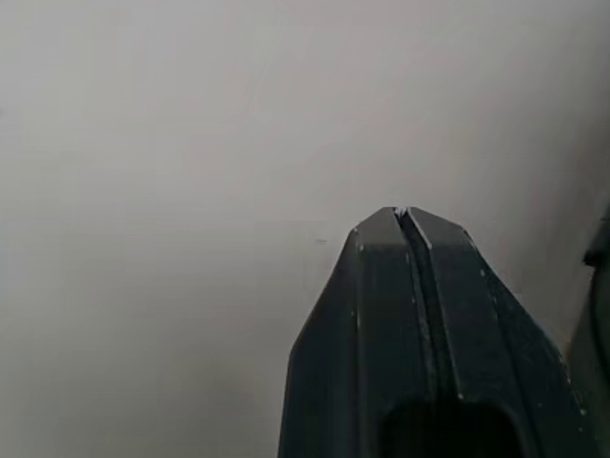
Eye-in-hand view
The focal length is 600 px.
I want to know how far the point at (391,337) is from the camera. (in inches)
2.5in.
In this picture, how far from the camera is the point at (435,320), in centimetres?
Roughly 6.5cm.
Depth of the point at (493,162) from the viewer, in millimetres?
The camera is 141mm from the point at (493,162).
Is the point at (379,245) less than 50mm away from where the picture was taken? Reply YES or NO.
NO.
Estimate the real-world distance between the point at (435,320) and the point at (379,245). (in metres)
Somewhere around 0.014m.
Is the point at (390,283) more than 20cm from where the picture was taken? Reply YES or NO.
NO.
